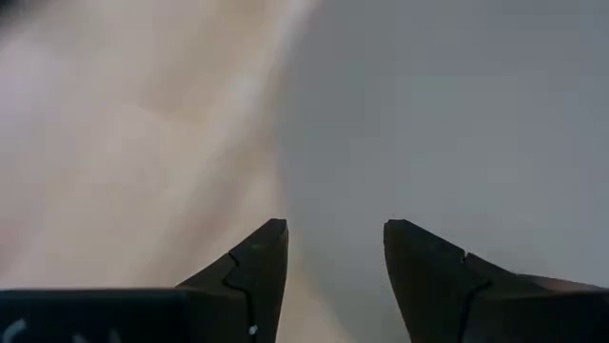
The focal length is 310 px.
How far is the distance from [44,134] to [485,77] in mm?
290

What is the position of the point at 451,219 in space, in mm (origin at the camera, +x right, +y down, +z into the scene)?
(87, 28, 183)

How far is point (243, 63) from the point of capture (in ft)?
0.68

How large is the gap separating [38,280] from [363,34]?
0.810 ft

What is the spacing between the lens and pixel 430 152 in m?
0.20

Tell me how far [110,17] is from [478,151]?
26.4cm

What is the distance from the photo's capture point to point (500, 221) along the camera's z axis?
0.18 meters

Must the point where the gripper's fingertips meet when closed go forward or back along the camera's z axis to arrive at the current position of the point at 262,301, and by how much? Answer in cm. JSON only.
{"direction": "back", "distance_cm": 4.1}

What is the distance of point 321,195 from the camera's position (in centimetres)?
18.3

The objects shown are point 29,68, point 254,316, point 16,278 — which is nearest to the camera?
point 254,316

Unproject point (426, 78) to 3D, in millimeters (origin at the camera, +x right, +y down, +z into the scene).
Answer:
(83, -64, 210)

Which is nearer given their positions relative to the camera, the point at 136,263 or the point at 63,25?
the point at 136,263

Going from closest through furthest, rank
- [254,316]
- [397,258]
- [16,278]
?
[254,316] < [397,258] < [16,278]

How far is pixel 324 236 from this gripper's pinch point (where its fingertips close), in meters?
0.07

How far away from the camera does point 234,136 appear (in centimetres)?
19.1

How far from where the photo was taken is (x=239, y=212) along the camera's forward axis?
17.8cm

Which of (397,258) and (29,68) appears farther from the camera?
(29,68)

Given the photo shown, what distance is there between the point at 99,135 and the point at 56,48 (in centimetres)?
7.3

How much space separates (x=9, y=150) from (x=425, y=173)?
0.25m

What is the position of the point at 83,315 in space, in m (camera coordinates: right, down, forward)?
(-0.026, 0.017, 0.035)

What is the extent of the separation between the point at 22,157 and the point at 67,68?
6.3 cm

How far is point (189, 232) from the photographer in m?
0.17

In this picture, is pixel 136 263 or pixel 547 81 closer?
pixel 136 263

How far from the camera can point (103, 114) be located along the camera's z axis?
190 mm

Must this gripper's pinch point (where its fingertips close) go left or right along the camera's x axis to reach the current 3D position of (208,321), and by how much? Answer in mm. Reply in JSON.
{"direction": "left", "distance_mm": 24}

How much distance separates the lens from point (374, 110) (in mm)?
200

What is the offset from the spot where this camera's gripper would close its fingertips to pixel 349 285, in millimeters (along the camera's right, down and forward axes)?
(14, 44, 61)
